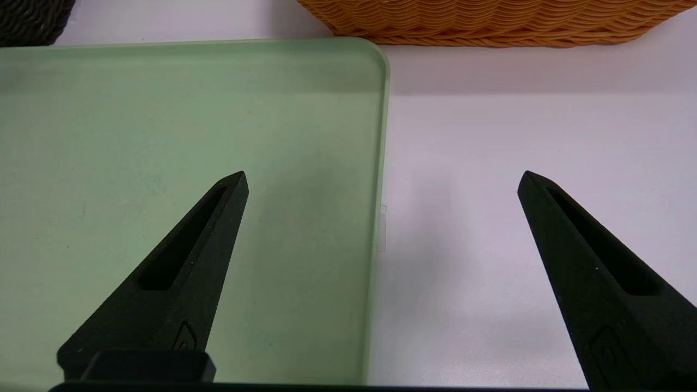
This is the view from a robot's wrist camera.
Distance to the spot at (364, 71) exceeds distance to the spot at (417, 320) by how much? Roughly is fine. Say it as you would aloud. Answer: fifty-nine millimetres
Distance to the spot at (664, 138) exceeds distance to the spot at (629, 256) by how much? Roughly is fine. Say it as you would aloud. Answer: one hundred forty millimetres
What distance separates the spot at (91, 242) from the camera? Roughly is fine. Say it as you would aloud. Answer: two hundred fifty-one millimetres
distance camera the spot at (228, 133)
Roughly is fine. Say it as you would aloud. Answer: two hundred sixty-four millimetres
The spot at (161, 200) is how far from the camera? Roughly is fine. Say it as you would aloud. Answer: two hundred fifty-four millimetres
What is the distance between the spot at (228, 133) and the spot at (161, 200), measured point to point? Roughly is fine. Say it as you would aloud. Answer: sixty-eight millimetres
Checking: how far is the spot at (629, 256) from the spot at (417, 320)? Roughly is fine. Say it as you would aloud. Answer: one hundred forty millimetres
